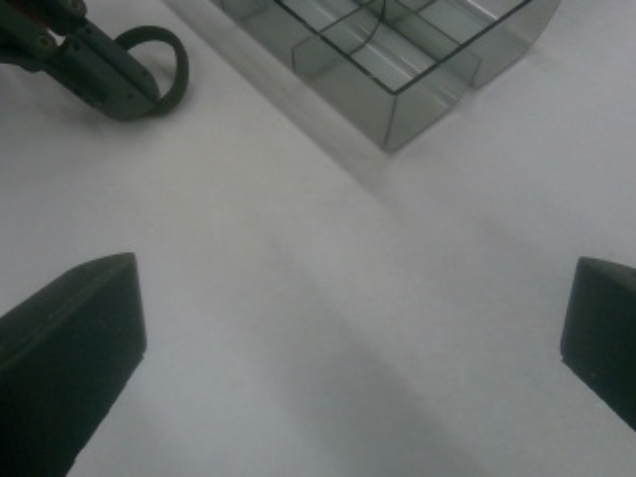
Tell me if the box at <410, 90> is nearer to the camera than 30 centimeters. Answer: Yes
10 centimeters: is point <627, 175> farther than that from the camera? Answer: Yes
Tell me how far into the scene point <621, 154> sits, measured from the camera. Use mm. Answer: 206 millimeters
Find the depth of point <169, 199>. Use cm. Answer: 19.1 centimeters
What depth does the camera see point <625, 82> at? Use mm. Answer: 226 millimeters
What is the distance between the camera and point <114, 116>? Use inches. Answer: 7.9 inches
